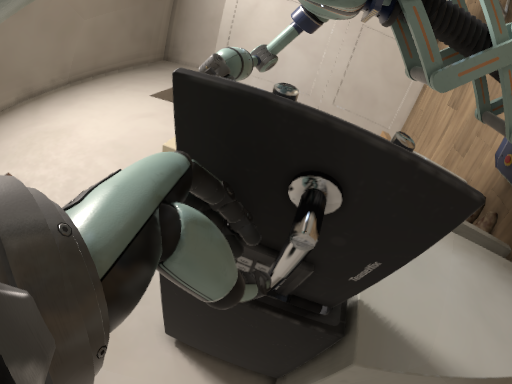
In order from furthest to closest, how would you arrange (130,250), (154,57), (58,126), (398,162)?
(154,57)
(58,126)
(398,162)
(130,250)

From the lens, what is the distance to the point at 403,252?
19.6 centimetres

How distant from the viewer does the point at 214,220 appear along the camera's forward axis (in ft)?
0.612

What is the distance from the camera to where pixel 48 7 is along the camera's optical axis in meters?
1.055

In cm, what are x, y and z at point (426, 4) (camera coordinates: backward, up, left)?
(-39.1, 44.8, -40.7)

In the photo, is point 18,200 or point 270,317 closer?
point 18,200

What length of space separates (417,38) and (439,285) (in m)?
0.540

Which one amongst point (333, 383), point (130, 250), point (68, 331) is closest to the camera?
point (68, 331)

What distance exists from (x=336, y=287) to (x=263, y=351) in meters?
0.236

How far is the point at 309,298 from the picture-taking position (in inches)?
13.48

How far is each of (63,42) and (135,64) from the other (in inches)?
42.01

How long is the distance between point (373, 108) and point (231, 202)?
2573mm

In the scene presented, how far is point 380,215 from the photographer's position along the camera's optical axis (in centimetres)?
17.5

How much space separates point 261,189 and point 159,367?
54.3 cm

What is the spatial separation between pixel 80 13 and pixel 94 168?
161.6cm

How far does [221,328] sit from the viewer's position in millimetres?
400

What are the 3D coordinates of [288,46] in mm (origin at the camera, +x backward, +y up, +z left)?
(-2189, 1420, -317)

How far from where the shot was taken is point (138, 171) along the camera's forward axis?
0.091 metres

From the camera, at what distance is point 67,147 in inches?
39.31

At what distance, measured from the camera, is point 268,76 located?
2.434 m

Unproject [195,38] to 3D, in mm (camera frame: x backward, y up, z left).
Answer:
(-2606, 1840, 725)

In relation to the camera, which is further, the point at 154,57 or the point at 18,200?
the point at 154,57
